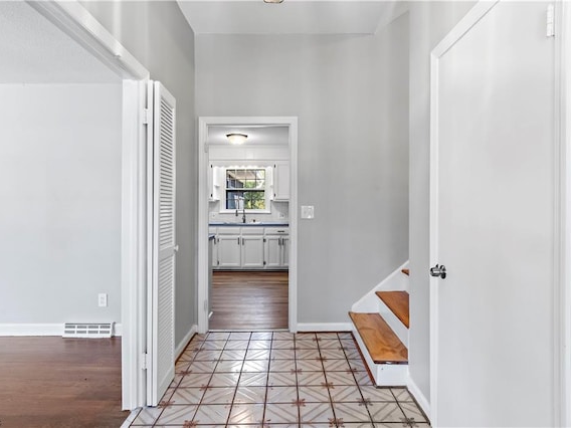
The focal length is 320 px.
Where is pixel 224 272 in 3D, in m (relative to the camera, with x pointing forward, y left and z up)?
(5.87, 1.11, -1.07)

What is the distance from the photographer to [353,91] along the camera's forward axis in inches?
121

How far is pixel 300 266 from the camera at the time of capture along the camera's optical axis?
308 centimetres

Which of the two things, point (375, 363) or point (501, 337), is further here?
point (375, 363)

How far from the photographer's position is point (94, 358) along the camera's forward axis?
2541 millimetres

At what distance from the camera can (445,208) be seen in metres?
1.58

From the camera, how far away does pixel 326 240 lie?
3.09 metres

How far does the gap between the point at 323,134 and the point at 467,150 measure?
5.94ft

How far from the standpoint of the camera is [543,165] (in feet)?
3.24

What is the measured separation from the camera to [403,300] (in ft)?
8.68

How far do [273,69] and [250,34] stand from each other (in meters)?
0.40

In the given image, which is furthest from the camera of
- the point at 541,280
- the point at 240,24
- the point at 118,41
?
the point at 240,24

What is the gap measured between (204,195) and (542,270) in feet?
8.66

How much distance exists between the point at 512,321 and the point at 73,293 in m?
3.44

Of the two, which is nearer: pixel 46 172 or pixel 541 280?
pixel 541 280

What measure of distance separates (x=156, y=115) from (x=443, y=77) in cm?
157

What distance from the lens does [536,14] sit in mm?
995

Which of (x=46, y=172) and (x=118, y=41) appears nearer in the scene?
(x=118, y=41)

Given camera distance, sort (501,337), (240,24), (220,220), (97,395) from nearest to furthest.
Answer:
(501,337) < (97,395) < (240,24) < (220,220)

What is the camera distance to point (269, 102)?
307cm

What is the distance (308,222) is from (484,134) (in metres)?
1.94

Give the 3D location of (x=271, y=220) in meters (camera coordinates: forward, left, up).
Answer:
(6.69, 0.29, -0.13)

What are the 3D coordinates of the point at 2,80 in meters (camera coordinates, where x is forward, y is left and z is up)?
(2.96, 2.64, 1.24)
